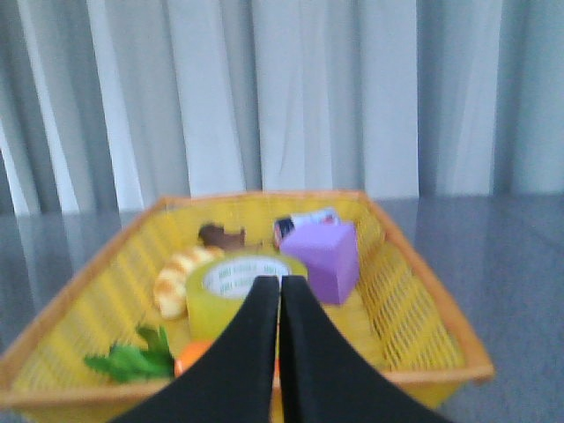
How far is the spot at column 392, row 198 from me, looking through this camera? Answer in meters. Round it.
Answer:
Estimated at 0.76m.
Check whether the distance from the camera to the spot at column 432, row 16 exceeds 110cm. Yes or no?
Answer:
No.
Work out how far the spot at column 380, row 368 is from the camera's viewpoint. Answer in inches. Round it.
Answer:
13in.
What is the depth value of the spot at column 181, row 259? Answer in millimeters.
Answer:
Approximately 454mm.
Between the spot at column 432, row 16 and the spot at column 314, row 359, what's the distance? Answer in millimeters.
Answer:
Just about 738mm.
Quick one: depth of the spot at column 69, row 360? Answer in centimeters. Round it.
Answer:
Roughly 30cm from the viewpoint.
